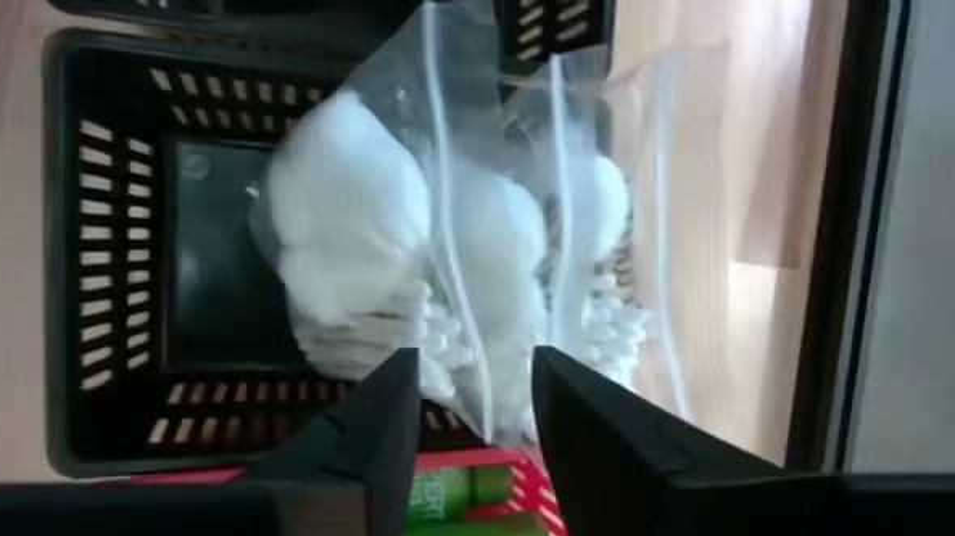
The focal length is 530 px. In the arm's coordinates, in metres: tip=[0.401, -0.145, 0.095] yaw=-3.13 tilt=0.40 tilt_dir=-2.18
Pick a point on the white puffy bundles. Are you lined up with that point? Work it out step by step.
White puffy bundles: pixel (408, 258)
Spot straight below the gripper: (451, 357)
Gap right in the picture ≈ -0.011 m
Gap up in the picture ≈ 0.025 m
Picture right, in the arm's axes = (cos(yaw), sin(yaw)) = (cos(-3.13), sin(-3.13)) = (-1.000, -0.012)
Picture up, in the arm's axes = (-sin(yaw), cos(yaw)) = (0.012, -1.000)
Move = gap right × picture right + gap up × picture up = -0.011 × (-1.000, -0.012) + 0.025 × (0.012, -1.000) = (0.011, -0.025) m
Target = tip + move = (0.401, -0.145) + (0.011, -0.025) = (0.412, -0.170) m
Distance to move = √(0.011² + (-0.025)²) = 0.027 m
Lined up (within 0.02 m)? 0.027 ≥ 0.02, so no
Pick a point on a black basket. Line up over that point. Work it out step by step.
Black basket: pixel (118, 243)
Spot straight below the gripper: (451, 357)
Gap right in the picture ≈ -0.091 m
Gap up in the picture ≈ 0.030 m
Picture right, in the arm's axes = (cos(yaw), sin(yaw)) = (cos(-3.13), sin(-3.13)) = (-1.000, -0.012)
Picture up, in the arm's axes = (-sin(yaw), cos(yaw)) = (0.012, -1.000)
Move = gap right × picture right + gap up × picture up = -0.091 × (-1.000, -0.012) + 0.030 × (0.012, -1.000) = (0.091, -0.029) m
Target = tip + move = (0.401, -0.145) + (0.091, -0.029) = (0.492, -0.174) m
Distance to move = √(0.091² + (-0.029)²) = 0.096 m
Lined up already (within 0.02 m)? 0.096 ≥ 0.02, so no
